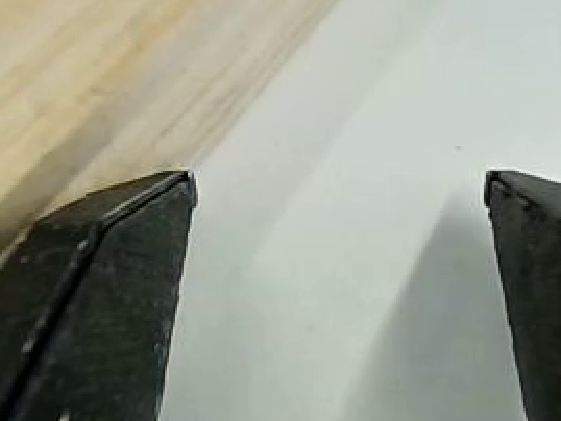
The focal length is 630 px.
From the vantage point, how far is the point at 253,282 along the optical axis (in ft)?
0.371

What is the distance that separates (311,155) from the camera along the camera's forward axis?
12.4 centimetres

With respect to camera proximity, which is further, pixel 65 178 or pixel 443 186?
pixel 443 186

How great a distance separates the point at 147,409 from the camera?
82 millimetres

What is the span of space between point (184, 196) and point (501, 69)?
0.253 ft

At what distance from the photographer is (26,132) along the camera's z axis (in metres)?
0.090

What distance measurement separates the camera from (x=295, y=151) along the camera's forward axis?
4.90 inches

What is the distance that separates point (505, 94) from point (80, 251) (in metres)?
0.094

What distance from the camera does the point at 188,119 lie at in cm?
11.2

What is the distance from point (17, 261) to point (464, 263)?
73 mm

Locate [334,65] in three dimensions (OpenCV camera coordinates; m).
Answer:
(0.012, -0.031, 0.134)

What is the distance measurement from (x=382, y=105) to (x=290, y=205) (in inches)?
1.17

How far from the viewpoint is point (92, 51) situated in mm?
97

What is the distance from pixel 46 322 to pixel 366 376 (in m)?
0.057

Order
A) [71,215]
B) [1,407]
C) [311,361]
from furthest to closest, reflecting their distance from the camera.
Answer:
[311,361] → [71,215] → [1,407]

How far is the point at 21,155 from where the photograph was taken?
0.089 metres

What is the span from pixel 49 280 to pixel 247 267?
0.161 ft

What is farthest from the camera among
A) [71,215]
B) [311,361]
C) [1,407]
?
[311,361]

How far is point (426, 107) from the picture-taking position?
12.8cm

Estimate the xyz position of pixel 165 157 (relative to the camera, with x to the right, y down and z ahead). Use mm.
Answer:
(-20, -9, 112)

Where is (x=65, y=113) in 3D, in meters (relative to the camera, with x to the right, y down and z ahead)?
(-0.030, -0.014, 0.092)
